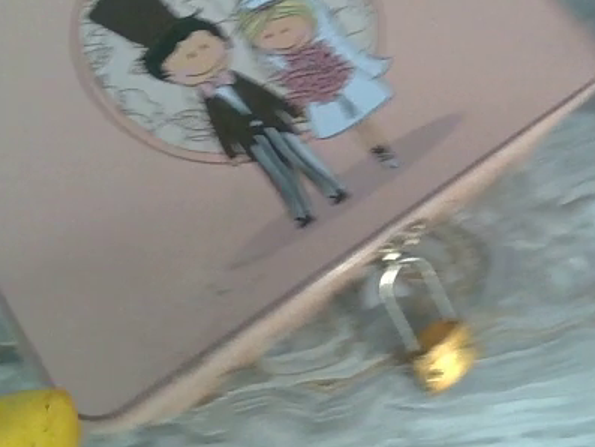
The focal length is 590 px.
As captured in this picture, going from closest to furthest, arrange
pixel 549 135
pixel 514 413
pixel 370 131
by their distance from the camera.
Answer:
1. pixel 370 131
2. pixel 514 413
3. pixel 549 135

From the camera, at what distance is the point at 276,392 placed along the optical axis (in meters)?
0.264

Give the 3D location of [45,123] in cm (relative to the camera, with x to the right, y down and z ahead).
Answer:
(-8.5, -3.4, 20.5)

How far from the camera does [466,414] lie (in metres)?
0.262

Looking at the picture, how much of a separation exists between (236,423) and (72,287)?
10.8 cm

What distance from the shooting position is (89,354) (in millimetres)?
179

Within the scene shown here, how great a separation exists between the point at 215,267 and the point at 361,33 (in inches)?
4.14

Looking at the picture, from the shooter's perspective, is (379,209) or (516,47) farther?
(516,47)

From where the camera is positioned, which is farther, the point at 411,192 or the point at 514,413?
the point at 514,413

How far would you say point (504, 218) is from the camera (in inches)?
11.50

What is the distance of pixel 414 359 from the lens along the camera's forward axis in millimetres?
260

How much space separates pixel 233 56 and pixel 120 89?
41mm

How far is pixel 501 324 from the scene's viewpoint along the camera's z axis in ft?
0.903

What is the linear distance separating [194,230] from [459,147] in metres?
0.096

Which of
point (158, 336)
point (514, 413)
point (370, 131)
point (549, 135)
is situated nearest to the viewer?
point (158, 336)

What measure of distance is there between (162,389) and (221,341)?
0.83 inches

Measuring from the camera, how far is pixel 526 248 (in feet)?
0.944

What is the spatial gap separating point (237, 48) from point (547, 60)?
119mm

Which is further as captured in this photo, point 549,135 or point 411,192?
point 549,135

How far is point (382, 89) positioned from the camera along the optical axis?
213mm

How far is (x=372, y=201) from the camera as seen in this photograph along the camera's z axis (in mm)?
198

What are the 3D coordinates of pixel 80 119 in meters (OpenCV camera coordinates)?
(-0.074, -0.036, 0.207)

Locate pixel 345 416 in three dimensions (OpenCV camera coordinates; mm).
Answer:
(21, 85, 261)
